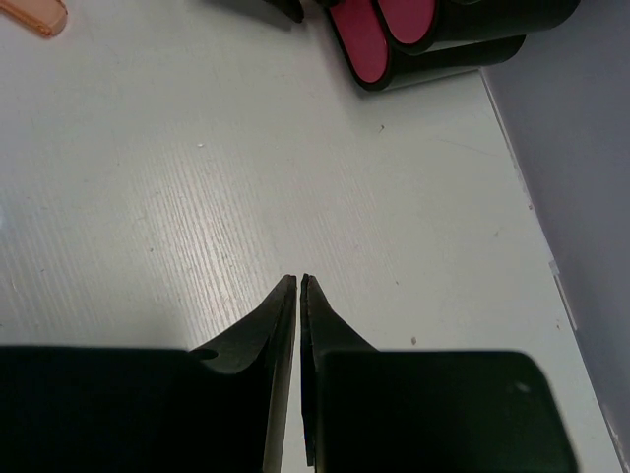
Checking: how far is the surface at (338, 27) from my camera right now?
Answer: It's about 36 cm away.
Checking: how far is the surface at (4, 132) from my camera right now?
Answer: It's about 25 cm away.
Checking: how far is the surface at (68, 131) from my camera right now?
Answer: It's about 27 cm away.
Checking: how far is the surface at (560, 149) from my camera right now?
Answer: It's about 43 cm away.
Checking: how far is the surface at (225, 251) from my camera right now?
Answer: It's about 30 cm away.
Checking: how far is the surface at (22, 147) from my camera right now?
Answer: It's about 25 cm away.
